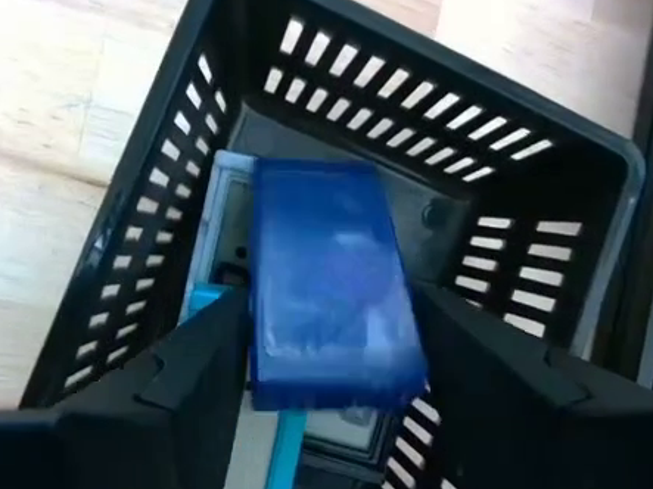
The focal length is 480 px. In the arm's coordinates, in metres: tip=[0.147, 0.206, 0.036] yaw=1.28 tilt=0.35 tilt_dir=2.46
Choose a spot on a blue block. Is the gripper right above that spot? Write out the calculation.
Blue block: pixel (330, 264)
Where the gripper would land: (344, 314)
Offset right in the image ≈ -0.003 m
Offset up in the image ≈ 0.011 m
Image right, in the arm's axes = (cos(yaw), sin(yaw)) = (cos(1.28), sin(1.28)) = (0.287, 0.958)
Image up, in the arm's axes = (-sin(yaw), cos(yaw)) = (-0.958, 0.287)
Move = offset right · image right + offset up · image up = -0.003 · (0.287, 0.958) + 0.011 · (-0.958, 0.287) = (-0.011, 0.000) m
New position = tip + move = (0.147, 0.206) + (-0.011, 0.000) = (0.136, 0.206) m
Length of the move = √((-0.011)² + 0.000²) = 0.011 m
Lined up (within 0.02 m)? 0.011 < 0.02, so yes
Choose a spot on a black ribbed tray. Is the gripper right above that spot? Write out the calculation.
Black ribbed tray: pixel (448, 117)
Where the gripper would land: (344, 314)
Offset right in the image ≈ 0.032 m
Offset up in the image ≈ 0.048 m
Image right, in the arm's axes = (cos(yaw), sin(yaw)) = (cos(1.28), sin(1.28)) = (0.287, 0.958)
Image up, in the arm's axes = (-sin(yaw), cos(yaw)) = (-0.958, 0.287)
Move = offset right · image right + offset up · image up = 0.032 · (0.287, 0.958) + 0.048 · (-0.958, 0.287) = (-0.037, 0.044) m
New position = tip + move = (0.147, 0.206) + (-0.037, 0.044) = (0.110, 0.250) m
Length of the move = √((-0.037)² + 0.044²) = 0.057 m
Lined up (within 0.02 m)? 0.057 ≥ 0.02, so no
